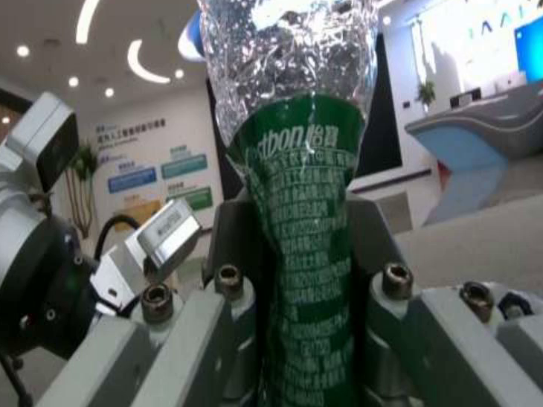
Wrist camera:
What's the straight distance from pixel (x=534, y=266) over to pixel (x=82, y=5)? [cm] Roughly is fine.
roughly 471 centimeters
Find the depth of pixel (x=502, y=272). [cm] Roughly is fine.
roughly 150 centimeters
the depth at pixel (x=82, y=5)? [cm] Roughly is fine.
roughly 418 centimeters
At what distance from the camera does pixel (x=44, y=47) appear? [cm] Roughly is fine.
roughly 468 centimeters
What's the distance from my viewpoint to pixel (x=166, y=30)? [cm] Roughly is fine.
roughly 515 centimeters
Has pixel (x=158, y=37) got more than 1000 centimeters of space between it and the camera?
no
